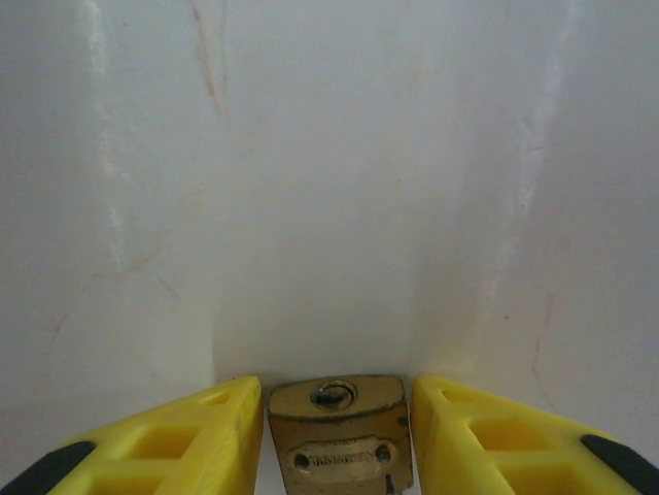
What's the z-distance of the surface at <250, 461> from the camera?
83 mm.

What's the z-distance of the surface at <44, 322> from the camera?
87 mm.

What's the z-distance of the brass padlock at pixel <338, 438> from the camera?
82 mm.

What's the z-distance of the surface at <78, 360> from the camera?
91 mm.

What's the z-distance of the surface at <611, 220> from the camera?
79 mm.

